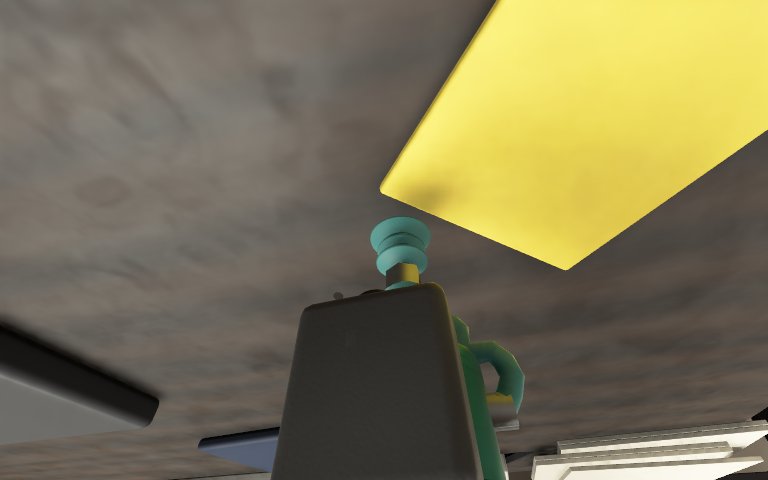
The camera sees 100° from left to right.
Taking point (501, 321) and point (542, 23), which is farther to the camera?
point (501, 321)

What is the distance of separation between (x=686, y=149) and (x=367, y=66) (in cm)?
13.0

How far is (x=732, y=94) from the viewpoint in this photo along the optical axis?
0.116 metres

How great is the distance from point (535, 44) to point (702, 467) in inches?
25.55

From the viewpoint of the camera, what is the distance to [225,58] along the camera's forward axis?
11.1 centimetres

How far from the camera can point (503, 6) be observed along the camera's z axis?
0.097m

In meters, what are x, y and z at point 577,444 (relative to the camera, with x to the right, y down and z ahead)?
(0.265, 0.280, 0.447)

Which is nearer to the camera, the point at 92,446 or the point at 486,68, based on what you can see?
the point at 486,68

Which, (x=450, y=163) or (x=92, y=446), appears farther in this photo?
(x=92, y=446)

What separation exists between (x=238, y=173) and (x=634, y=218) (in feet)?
0.609

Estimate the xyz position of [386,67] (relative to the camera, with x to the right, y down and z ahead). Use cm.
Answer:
(0.1, -6.0, 11.4)

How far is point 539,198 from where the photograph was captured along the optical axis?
148 mm

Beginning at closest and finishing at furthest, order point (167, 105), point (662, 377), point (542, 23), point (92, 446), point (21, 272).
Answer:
1. point (542, 23)
2. point (167, 105)
3. point (21, 272)
4. point (662, 377)
5. point (92, 446)

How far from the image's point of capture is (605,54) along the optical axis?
10.6 cm

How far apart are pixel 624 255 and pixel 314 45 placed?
0.627 feet

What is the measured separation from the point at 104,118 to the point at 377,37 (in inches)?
4.27

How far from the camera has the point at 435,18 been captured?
0.104 metres

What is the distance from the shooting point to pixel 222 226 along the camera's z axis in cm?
16.5

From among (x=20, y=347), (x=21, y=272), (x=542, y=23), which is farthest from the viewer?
(x=20, y=347)

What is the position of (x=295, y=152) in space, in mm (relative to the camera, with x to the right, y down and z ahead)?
(-37, -37, 137)

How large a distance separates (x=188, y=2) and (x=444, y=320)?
4.71 inches

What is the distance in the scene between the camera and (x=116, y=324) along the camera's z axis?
0.230m

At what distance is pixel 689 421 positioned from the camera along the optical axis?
1.323ft
